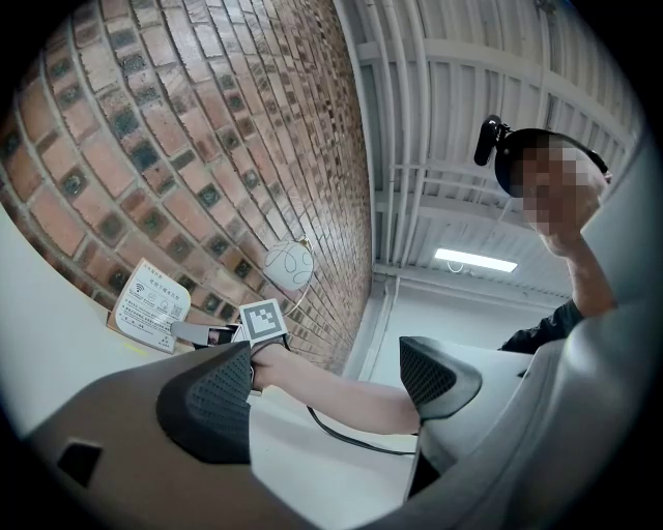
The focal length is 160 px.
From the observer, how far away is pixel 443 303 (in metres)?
2.584

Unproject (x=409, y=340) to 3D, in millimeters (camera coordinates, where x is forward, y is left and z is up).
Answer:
(99, -59, -57)

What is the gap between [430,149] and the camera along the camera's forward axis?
4.372 feet

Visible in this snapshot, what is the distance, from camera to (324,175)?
680mm

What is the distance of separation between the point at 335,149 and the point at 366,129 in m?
0.694

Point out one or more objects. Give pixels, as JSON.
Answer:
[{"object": "card stand", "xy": [151, 306]}]

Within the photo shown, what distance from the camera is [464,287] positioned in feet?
7.552

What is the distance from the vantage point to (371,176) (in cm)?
145.3

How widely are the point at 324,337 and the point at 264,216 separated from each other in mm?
1022

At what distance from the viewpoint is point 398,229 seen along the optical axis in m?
1.920

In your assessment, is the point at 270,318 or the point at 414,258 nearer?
the point at 270,318

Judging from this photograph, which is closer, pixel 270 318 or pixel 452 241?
pixel 270 318

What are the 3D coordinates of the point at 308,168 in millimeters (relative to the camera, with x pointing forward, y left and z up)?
(556, 79, 370)

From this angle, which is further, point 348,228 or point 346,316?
point 346,316

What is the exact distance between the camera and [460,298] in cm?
253.0

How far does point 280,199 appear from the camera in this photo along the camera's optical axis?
1.537 feet

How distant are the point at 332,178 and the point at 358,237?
779 mm

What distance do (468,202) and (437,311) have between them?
2004 mm
